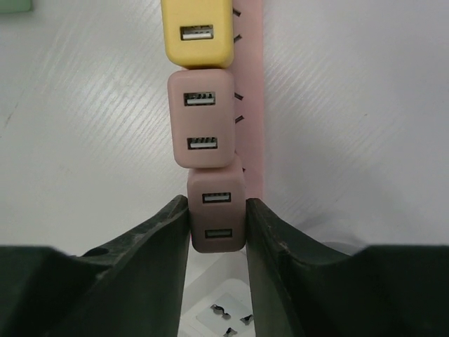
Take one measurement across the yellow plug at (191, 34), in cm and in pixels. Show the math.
Physical size ≈ 2.6 cm
Edges: (164, 34), (232, 34)
Size in pixels = 232 - 164 = 68 px
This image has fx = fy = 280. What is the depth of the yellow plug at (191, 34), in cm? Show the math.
Distance = focal length × physical size / size in pixels = 280 × 2.6 / 68 = 10.7 cm
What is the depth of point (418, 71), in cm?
16.9
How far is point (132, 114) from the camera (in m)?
0.186
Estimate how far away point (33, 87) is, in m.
0.183
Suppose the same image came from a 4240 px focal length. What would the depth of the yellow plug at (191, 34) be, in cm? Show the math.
Distance = focal length × physical size / size in pixels = 4240 × 2.6 / 68 = 162.1 cm
